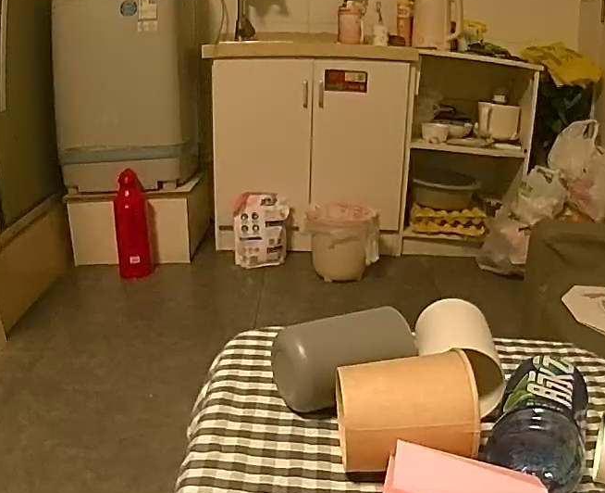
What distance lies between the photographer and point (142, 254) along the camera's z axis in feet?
6.494

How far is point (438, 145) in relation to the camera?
2.114m

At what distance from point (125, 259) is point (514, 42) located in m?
1.829

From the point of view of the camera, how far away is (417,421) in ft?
1.119

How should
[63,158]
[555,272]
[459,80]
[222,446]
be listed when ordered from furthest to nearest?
[459,80] → [63,158] → [555,272] → [222,446]

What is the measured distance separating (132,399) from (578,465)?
1.143m

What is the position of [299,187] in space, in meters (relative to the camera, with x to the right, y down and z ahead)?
(-0.012, -0.220, 2.114)

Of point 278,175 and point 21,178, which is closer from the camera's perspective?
point 21,178

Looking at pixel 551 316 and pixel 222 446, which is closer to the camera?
pixel 222 446

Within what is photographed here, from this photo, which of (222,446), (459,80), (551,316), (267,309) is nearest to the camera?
(222,446)

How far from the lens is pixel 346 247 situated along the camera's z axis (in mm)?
1892

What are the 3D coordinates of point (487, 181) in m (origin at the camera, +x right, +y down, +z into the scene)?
(0.737, -0.287, 2.226)

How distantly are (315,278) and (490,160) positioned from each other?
2.895 ft

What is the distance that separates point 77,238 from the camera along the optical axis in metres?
2.052

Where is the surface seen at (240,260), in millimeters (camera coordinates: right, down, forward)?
(-222, 50, 2062)

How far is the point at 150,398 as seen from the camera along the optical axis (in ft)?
4.228

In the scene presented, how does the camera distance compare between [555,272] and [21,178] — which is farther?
[21,178]

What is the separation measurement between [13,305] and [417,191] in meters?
1.507

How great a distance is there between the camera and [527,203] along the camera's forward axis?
2053 mm

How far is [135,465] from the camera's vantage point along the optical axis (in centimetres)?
106.2

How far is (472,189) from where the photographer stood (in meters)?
2.192

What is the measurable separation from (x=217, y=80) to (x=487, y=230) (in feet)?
3.791

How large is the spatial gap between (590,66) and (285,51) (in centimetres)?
119.5
